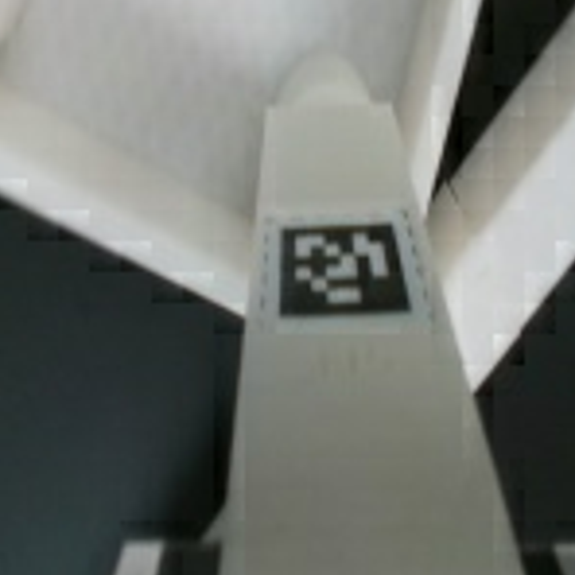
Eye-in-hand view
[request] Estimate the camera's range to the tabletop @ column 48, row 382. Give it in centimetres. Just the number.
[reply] 19.9
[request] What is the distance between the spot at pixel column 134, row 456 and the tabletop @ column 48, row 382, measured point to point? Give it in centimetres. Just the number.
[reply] 3.0
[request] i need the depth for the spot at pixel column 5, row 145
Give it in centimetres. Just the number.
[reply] 16.0
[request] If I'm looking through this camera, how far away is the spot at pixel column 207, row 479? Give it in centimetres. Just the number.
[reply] 20.8
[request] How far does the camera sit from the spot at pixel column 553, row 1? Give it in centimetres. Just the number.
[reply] 17.6
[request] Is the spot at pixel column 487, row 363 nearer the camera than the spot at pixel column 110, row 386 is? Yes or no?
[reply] Yes.
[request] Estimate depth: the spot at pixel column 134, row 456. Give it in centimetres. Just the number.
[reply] 20.5
